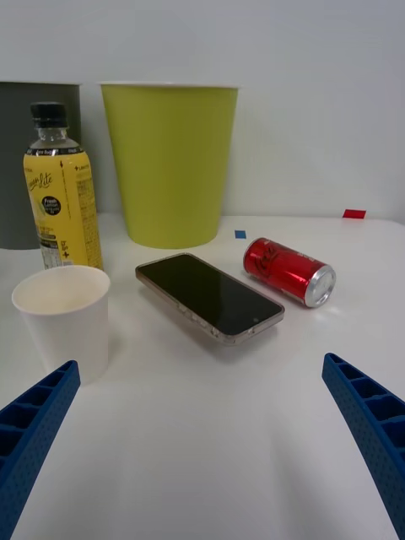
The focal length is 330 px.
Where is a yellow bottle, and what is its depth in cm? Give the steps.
Location: (62, 200)
Opposite edges: (28, 191), (93, 182)
Apparent size = √((93 − 28)² + (191 − 182)²) = 66 px
True size ≈ 6.3 cm
Depth = focal length × true size / apparent size = 330 × 6.3 / 66 = 31.5 cm
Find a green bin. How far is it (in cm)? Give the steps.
Location: (169, 162)
Opposite edges: (162, 249), (169, 85)
Apparent size = √((169 − 162)² + (249 − 85)²) = 164 px
True size ≈ 22.9 cm
Depth = focal length × true size / apparent size = 330 × 22.9 / 164 = 46.1 cm
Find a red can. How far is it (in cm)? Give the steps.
Location: (289, 270)
Opposite edges: (245, 254), (331, 292)
Apparent size = √((331 − 245)² + (292 − 254)²) = 94 px
True size ≈ 11.3 cm
Depth = focal length × true size / apparent size = 330 × 11.3 / 94 = 39.7 cm
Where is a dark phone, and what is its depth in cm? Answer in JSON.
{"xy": [208, 297], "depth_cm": 33.0}
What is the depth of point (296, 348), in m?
0.325
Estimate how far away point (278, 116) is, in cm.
58.4
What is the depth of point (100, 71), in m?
0.542
